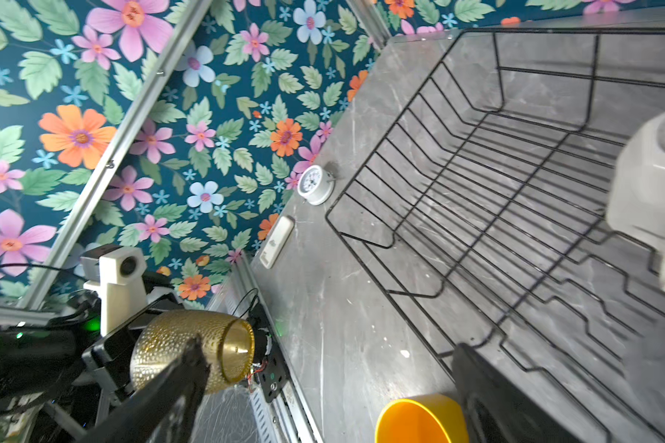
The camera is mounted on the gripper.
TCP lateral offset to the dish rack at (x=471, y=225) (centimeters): 20.7 right
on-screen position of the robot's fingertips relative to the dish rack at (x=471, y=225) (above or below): below
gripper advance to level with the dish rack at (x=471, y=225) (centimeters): 24.3
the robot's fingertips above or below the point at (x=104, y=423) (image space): above
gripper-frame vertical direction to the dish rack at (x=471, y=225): down
